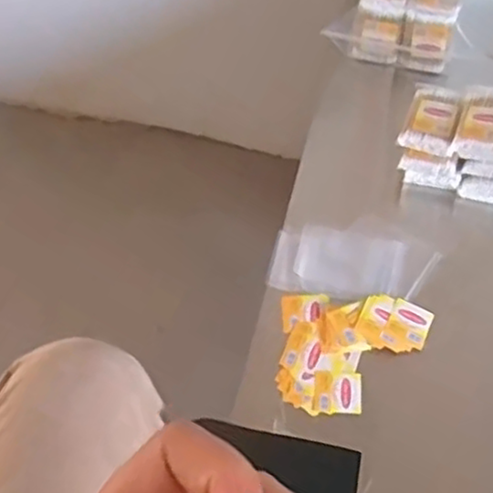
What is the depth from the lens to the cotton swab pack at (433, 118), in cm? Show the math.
Edges: (438, 88), (421, 153)
True size across the view ≈ 7.0 cm
Size in the image = √((438 − 421)² + (153 − 88)²) = 67 px
Focal length ≈ 700 px
Distance from the camera = focal length × true size ÷ size in the image = 700 × 7.0 ÷ 67 = 73.1 cm
